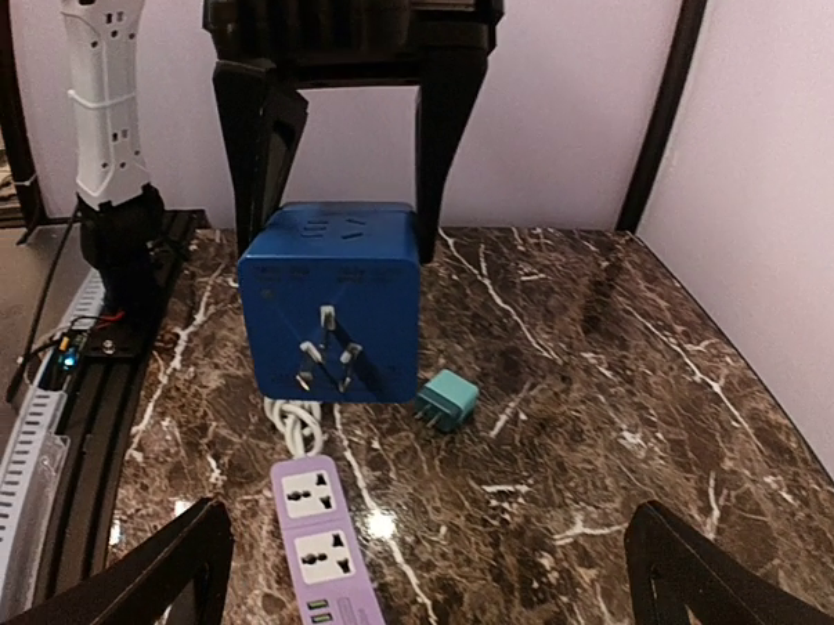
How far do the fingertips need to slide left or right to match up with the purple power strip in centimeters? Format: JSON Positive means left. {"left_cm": 6.6}
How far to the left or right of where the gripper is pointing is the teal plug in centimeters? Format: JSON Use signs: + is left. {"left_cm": -1.4}
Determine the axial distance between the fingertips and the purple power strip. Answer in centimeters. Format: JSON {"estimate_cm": 10.0}
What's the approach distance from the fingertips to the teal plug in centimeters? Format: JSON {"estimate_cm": 26.0}
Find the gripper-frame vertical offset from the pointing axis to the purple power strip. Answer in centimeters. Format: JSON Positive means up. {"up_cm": -18.4}
